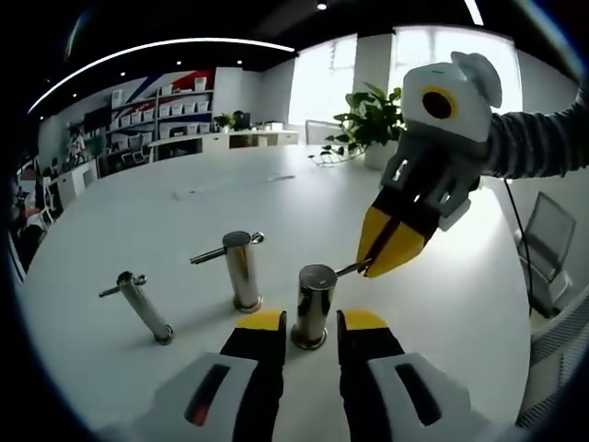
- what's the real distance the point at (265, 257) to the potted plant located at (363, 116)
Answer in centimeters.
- Somewhere around 70.1 cm.
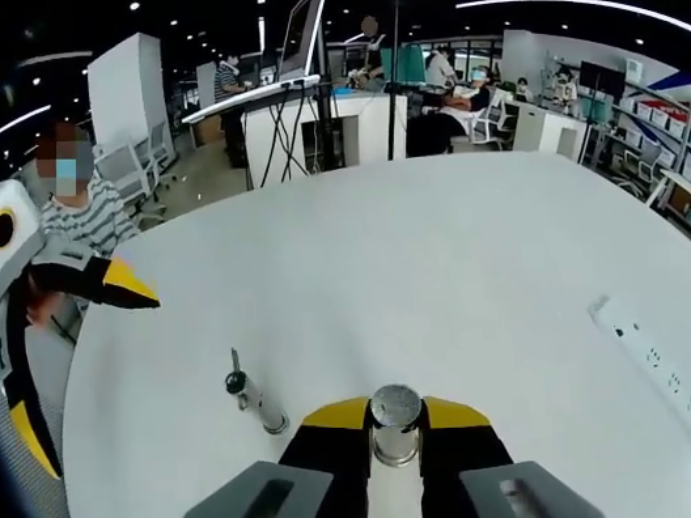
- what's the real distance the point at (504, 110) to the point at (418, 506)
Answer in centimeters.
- Somewhere around 367.8 cm.
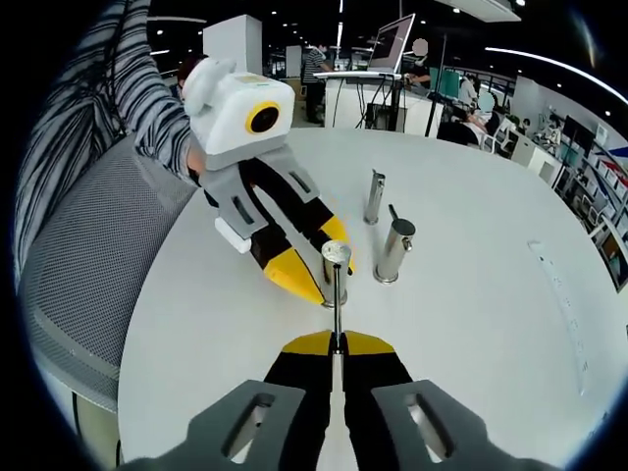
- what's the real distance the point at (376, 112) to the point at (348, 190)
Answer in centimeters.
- Somewhere around 248.8 cm.
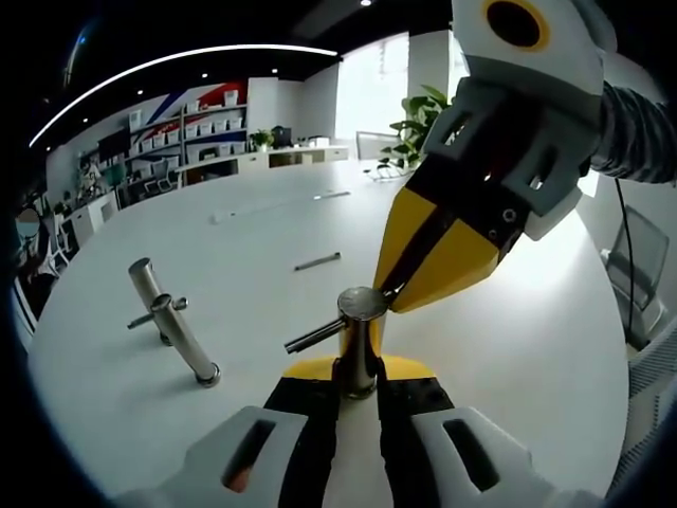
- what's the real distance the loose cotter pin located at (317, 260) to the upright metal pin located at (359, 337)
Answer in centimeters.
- Somewhere around 15.3 cm.
